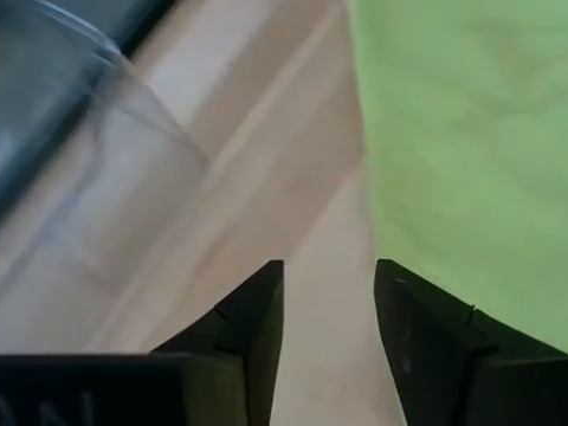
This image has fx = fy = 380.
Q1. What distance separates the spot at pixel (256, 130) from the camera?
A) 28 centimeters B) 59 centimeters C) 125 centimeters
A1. A

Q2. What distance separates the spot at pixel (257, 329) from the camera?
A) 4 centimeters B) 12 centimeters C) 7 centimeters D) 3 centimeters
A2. C

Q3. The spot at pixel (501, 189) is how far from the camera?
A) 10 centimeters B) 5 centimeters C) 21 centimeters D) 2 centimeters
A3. C

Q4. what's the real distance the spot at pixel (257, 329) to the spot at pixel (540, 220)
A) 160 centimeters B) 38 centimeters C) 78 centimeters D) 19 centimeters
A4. D

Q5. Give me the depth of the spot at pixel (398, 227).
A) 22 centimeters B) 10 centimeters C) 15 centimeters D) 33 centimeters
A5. A

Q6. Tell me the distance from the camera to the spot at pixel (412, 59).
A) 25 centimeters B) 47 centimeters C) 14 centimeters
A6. A

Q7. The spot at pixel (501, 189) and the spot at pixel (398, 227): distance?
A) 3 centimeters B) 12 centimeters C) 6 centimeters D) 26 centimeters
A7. C

